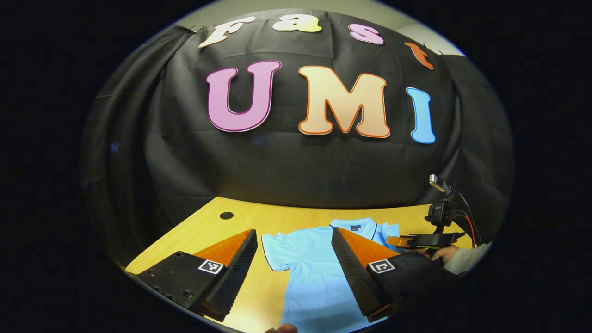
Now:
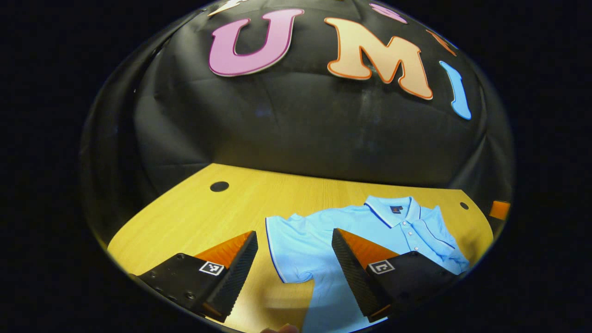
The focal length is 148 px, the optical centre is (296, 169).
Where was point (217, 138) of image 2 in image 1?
[220, 179]
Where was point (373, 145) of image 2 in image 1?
[337, 181]
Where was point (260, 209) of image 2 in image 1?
[257, 231]
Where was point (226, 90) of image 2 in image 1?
[225, 142]
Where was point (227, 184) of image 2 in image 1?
[232, 214]
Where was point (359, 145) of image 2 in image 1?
[326, 182]
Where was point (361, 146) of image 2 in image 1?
[328, 183]
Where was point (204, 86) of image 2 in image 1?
[207, 137]
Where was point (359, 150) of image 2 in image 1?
[326, 186]
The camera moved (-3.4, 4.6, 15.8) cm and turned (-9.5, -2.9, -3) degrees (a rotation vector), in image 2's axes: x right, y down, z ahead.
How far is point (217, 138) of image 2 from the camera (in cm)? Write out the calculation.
Same point in image 1: (220, 179)
Lens distortion: too large to triangulate
Depth by eye: about 41.2 cm
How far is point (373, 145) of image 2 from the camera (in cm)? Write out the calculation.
Same point in image 1: (337, 181)
Lens distortion: too large to triangulate
Depth by eye: about 35.9 cm
